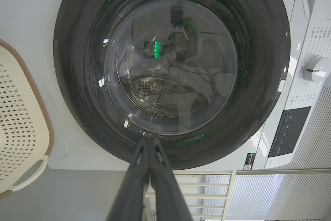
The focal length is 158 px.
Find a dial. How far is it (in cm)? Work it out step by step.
Position in the image: (316, 67)
Opposite edges: (314, 82), (320, 55)
Size in pixels = sqrt((320 - 314)**2 + (82 - 55)**2) = 28 px
Real size ~ 4.9 cm
Depth = focal length * real size / size in pixels = 158 * 4.9 / 28 = 27.7 cm
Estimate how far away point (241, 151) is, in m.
0.395
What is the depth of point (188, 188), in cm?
142.1
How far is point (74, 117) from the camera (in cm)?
36.7
